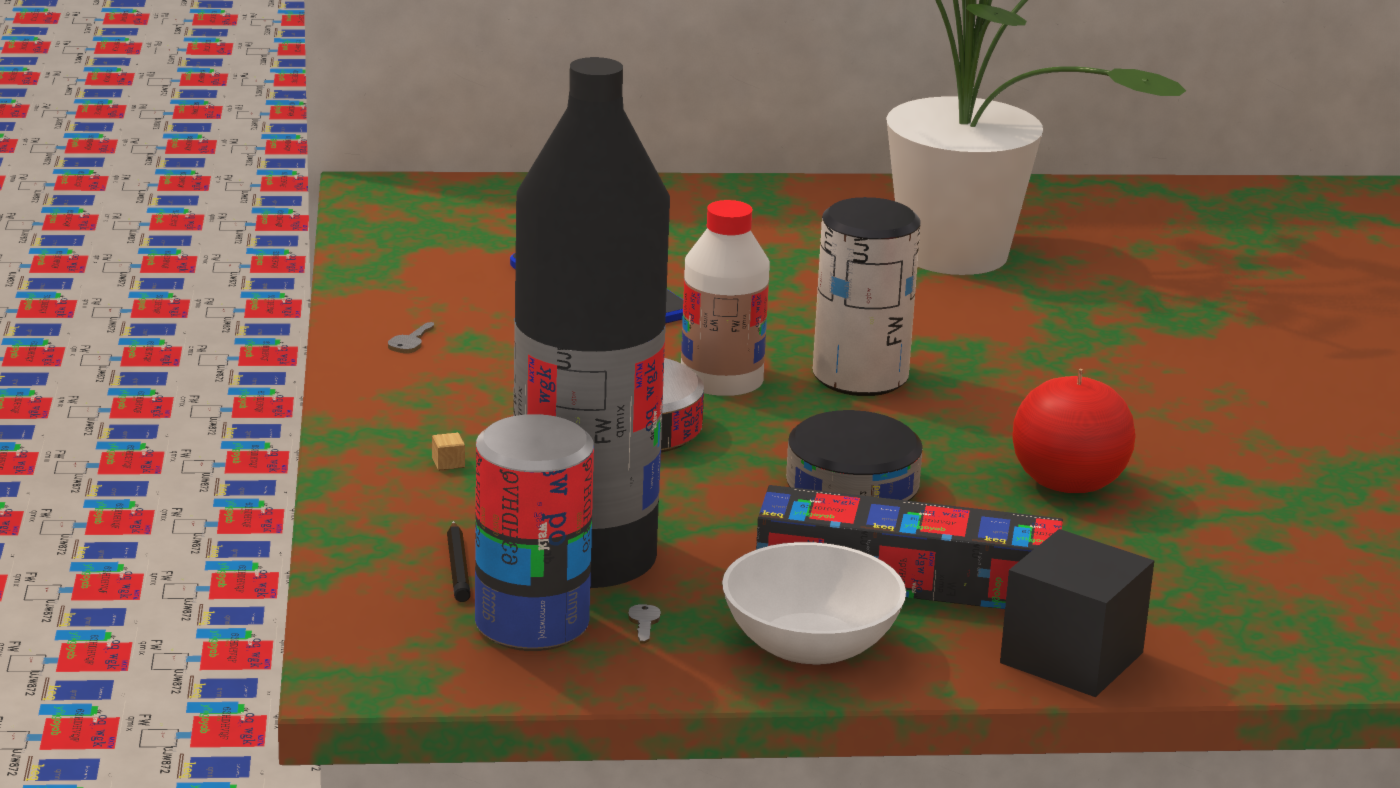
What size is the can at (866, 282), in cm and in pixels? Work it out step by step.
Actual span ≈ 13.4 cm
Edges: (857, 395), (873, 198)
Apparent span = √((873 − 857)² + (395 − 198)²) = 198 px
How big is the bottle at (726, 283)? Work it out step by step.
Actual span ≈ 13.3 cm
Edges: (721, 395), (730, 200)
Apparent span = √((730 − 721)² + (395 − 200)²) = 195 px
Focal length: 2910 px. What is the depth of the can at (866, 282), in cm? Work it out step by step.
Depth = focal length × actual span ÷ apparent span = 2910 × 13.4 ÷ 198 = 196.9 cm
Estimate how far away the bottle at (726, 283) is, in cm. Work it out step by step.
Depth = focal length × actual span ÷ apparent span = 2910 × 13.3 ÷ 195 = 198.5 cm
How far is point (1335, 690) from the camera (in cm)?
165.4
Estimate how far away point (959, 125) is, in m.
2.156
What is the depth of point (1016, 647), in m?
1.656
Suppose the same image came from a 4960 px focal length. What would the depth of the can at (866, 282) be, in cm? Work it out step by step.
Depth = focal length × actual span ÷ apparent span = 4960 × 13.4 ÷ 198 = 335.7 cm
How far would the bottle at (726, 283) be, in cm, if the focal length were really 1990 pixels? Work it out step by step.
Depth = focal length × actual span ÷ apparent span = 1990 × 13.3 ÷ 195 = 135.7 cm
